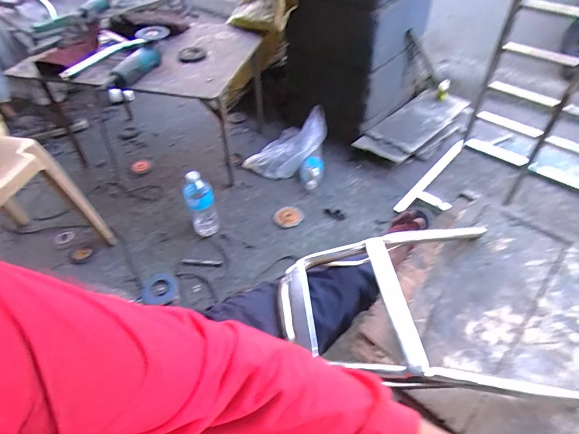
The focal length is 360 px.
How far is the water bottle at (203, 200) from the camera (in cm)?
117.1
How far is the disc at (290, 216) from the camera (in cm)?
127.0
